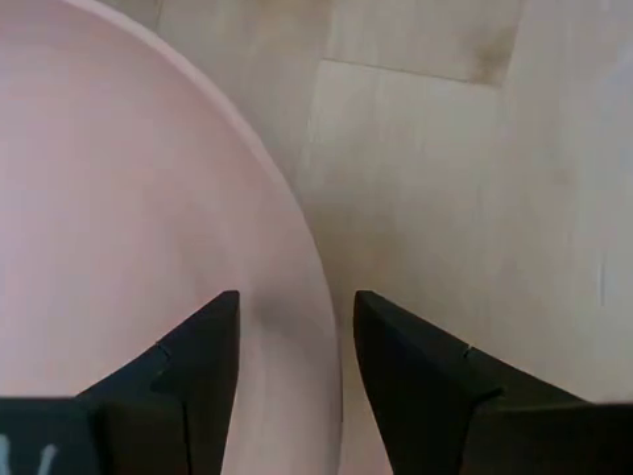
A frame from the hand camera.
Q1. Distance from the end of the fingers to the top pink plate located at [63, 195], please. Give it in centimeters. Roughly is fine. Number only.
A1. 8

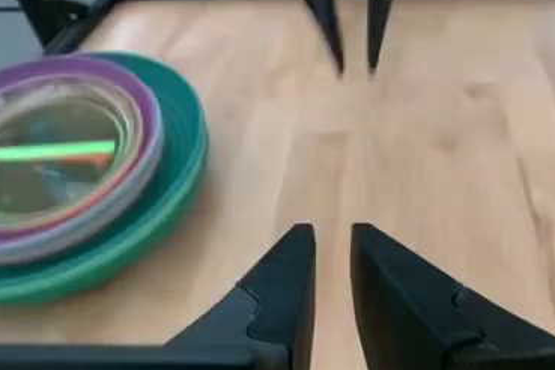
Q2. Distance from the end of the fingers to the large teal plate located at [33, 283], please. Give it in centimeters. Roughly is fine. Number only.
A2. 26

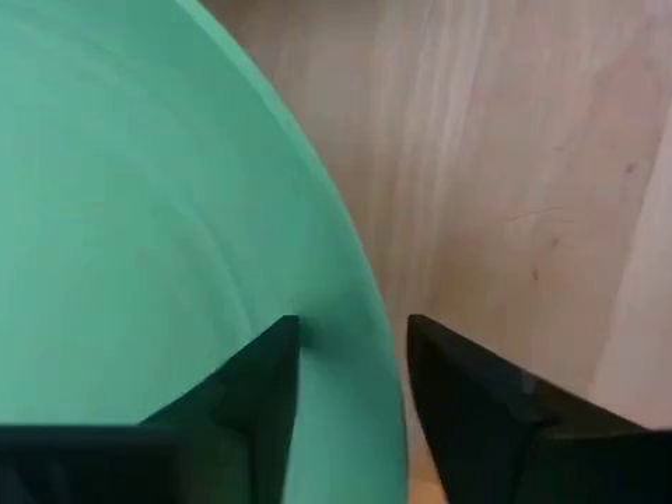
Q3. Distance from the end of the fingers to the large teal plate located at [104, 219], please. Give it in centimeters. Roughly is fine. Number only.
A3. 7

